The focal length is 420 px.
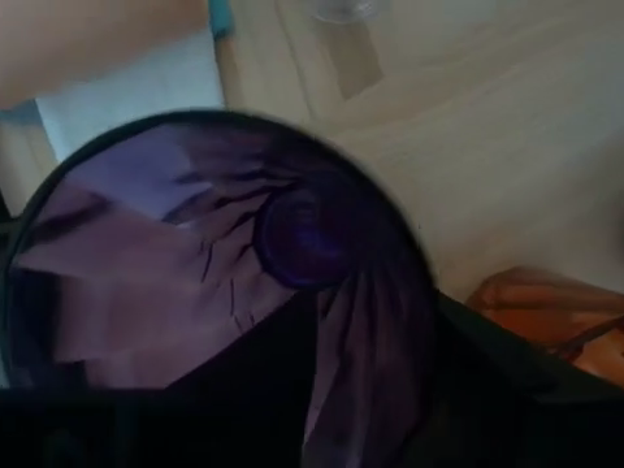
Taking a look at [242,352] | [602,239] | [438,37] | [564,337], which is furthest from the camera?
[438,37]

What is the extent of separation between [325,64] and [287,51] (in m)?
0.025

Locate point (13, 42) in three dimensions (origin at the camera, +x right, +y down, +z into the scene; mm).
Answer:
(-146, -94, 215)

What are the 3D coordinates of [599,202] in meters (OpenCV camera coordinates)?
(0.158, -0.017, 0.219)

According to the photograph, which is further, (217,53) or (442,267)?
(217,53)

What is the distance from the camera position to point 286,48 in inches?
10.58

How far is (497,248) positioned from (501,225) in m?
0.013

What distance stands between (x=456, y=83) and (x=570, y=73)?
0.059m

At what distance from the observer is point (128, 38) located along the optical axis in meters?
0.228

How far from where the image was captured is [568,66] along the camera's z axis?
21.1cm

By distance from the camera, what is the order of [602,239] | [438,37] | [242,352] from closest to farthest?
[242,352] → [602,239] → [438,37]

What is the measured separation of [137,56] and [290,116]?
0.309ft

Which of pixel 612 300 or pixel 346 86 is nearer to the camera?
pixel 612 300

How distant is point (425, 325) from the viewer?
95 mm

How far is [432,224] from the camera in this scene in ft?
0.756

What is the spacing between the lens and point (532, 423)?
0.055 m

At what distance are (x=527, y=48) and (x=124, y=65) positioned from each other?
0.766ft

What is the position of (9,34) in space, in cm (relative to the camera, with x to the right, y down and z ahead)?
(-14.6, -9.7, 21.3)

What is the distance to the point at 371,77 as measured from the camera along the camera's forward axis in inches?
10.47

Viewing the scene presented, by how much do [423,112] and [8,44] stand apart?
21.0cm

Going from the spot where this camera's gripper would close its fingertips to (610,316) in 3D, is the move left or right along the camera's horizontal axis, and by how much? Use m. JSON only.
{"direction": "right", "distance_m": 0.076}

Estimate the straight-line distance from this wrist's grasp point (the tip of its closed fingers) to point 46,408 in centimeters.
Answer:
8.3

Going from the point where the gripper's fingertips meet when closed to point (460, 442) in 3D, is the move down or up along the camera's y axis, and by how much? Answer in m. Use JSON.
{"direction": "down", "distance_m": 0.021}

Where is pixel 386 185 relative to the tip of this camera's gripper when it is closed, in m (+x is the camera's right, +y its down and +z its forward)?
(0.024, -0.047, 0.121)

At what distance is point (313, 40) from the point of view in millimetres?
266

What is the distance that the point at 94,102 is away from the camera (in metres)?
0.274

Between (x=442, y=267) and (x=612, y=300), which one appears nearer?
(x=612, y=300)
